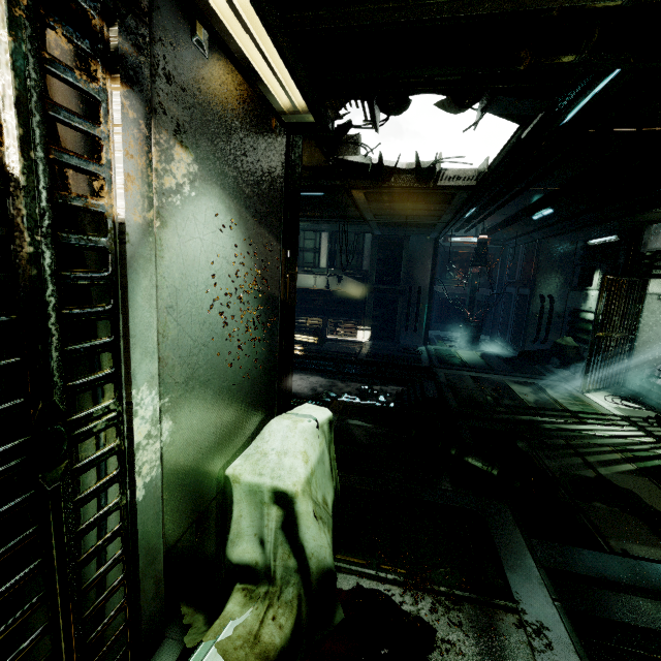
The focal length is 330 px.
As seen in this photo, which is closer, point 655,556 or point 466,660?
point 466,660

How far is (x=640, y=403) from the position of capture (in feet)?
25.7

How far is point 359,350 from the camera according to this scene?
11.7 m

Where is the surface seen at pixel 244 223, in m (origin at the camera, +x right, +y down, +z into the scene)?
(-0.58, -0.72, 2.23)

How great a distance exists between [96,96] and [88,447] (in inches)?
48.7

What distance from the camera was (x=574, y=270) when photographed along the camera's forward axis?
38.6 feet

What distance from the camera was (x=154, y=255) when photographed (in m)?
1.41

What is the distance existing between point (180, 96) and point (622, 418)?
9.17m

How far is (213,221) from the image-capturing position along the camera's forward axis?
1.87 m

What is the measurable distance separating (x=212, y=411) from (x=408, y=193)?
5940 millimetres

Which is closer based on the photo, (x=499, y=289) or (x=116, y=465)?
(x=116, y=465)

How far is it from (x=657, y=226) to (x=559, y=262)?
395cm

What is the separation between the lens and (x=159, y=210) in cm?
146

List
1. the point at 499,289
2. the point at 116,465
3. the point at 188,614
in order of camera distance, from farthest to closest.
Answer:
the point at 499,289 > the point at 188,614 > the point at 116,465

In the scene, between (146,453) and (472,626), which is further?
(472,626)

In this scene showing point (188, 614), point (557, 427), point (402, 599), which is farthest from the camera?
point (557, 427)

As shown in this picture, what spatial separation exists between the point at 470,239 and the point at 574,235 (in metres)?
4.89

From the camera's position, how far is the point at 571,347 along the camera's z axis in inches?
420

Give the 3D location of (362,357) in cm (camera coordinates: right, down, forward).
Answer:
(102, 89, 1070)

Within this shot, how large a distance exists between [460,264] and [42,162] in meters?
16.9

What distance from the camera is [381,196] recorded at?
689 cm

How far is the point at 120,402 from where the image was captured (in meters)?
1.35

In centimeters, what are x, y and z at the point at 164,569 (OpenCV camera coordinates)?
(-87, 125, 173)
